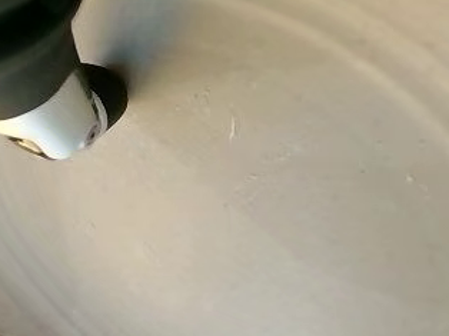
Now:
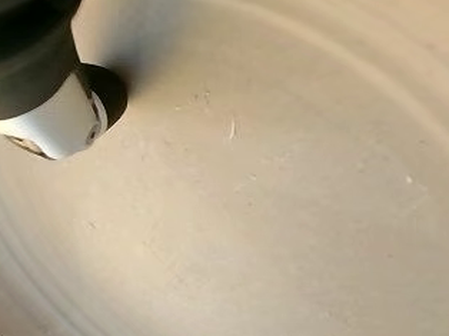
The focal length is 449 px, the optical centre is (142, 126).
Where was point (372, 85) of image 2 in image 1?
moved
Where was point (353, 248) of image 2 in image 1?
moved
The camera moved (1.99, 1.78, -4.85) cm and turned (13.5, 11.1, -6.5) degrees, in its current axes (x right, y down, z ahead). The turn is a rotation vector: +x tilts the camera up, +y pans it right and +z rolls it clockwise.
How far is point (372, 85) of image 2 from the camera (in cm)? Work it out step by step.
Same point in image 1: it moved, so can't triangulate
Estimated depth ≈ 8.1 cm
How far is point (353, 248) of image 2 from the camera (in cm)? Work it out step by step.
Same point in image 1: it moved, so can't triangulate
Estimated depth ≈ 10.6 cm
